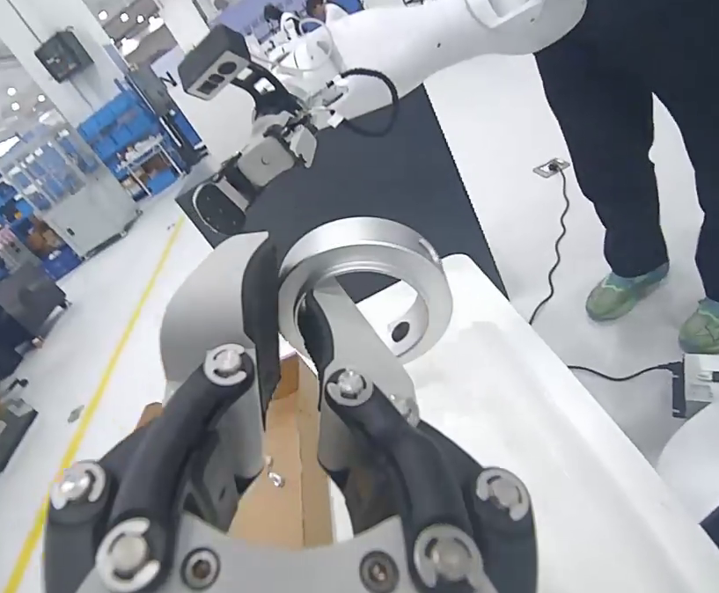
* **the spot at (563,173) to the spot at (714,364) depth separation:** 0.99 m
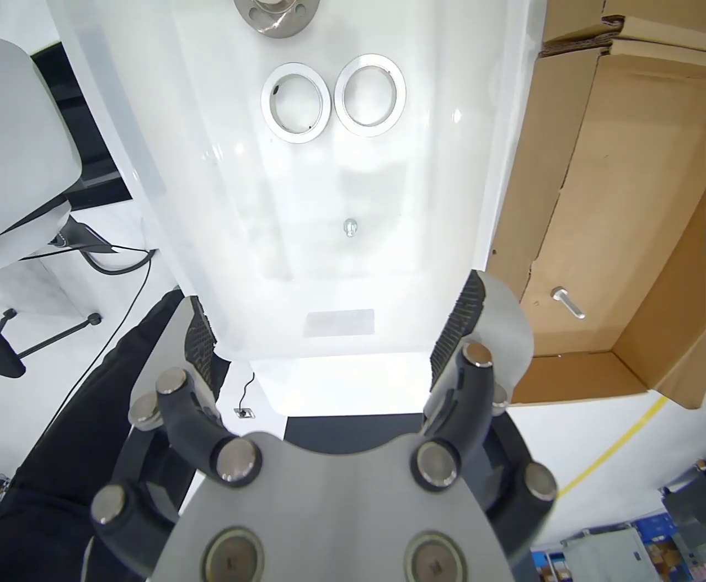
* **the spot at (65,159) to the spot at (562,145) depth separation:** 0.10 m
